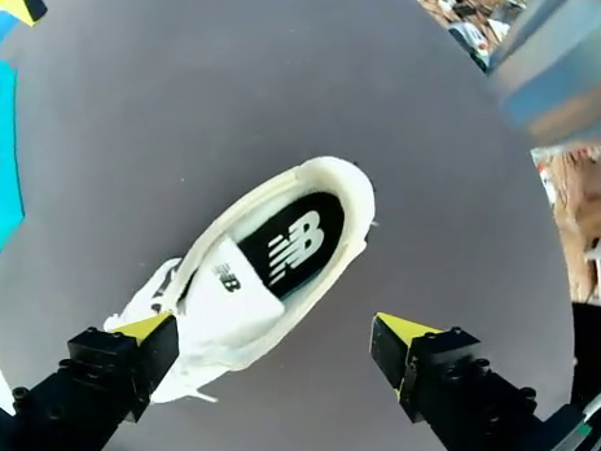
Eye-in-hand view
the spot at pixel column 448, row 154 camera distance (cm)	25
the spot at pixel column 272, row 5 observed depth (cm)	26
dist the spot at pixel column 268, row 95 to the spot at pixel column 448, row 154 (cm)	20
the spot at pixel column 268, row 95 depth (cm)	25
the spot at pixel column 96, row 289 distance from lens (cm)	24
depth to the spot at pixel column 254, row 96 (cm)	25
distance camera to the spot at pixel column 482, row 119 (cm)	26
